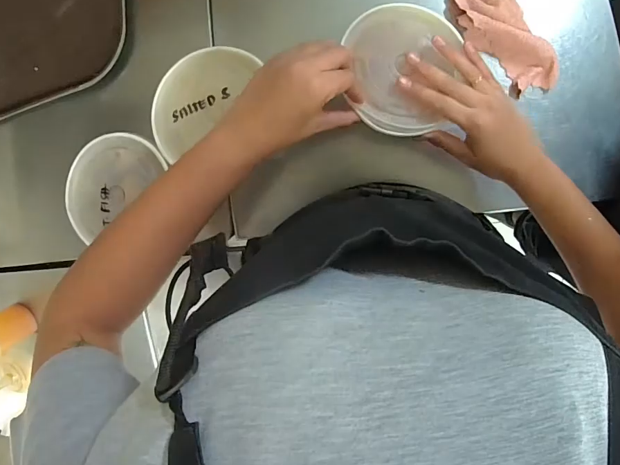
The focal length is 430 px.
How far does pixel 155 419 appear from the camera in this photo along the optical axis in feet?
0.595

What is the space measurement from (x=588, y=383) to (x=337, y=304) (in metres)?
0.125

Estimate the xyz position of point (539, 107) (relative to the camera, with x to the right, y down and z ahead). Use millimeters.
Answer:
(293, -158, 471)

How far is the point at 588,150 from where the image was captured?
474 millimetres

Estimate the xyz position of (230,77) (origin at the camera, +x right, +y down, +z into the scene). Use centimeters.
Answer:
(-8.0, -15.8, 40.9)

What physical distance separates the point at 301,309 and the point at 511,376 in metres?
0.100

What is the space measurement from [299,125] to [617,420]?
0.312 metres

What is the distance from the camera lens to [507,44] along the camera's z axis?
17.06 inches

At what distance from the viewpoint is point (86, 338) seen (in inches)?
11.09

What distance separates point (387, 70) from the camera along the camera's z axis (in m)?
0.393

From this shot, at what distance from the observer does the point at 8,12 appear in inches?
18.54

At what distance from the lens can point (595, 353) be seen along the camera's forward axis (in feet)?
0.526

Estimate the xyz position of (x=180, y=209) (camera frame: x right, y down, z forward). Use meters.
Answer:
(-0.107, -0.018, 0.340)

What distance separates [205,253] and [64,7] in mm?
510

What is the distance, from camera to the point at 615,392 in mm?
150

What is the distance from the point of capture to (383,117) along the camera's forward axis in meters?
0.400
